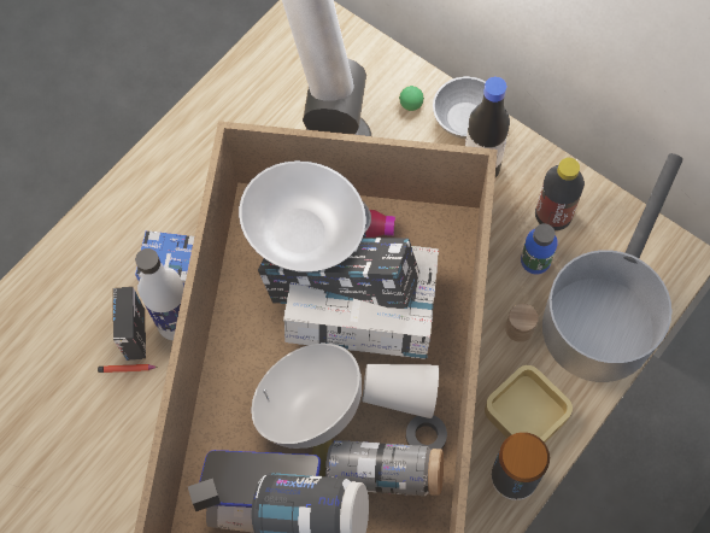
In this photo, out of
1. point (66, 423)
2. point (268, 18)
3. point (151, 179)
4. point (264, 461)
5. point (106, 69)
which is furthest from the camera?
point (106, 69)

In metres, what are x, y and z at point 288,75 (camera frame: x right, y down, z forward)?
(-0.109, -0.314, 1.806)

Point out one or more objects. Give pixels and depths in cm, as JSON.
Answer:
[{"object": "bowl", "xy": [457, 104], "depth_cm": 177.3}, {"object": "bottle", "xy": [490, 121], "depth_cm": 156.9}, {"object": "tray", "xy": [528, 405], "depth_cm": 157.2}]

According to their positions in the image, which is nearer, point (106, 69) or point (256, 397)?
point (256, 397)

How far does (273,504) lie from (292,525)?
0.112ft

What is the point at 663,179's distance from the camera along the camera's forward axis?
158.5cm

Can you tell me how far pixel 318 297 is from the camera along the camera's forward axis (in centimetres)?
153.3

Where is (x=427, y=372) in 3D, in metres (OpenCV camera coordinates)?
(0.100, 0.145, 1.513)

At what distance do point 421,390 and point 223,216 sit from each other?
0.40m

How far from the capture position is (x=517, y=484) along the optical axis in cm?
142.9

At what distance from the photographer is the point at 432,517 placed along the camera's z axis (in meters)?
1.51

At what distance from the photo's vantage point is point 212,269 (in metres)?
1.60

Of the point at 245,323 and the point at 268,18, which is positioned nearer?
the point at 245,323

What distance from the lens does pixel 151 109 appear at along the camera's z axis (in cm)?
258.9

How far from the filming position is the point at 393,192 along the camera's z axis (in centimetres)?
168.7

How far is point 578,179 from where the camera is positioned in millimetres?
1576

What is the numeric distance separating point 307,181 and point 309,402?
313mm

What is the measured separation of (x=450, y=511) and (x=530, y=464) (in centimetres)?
15.9
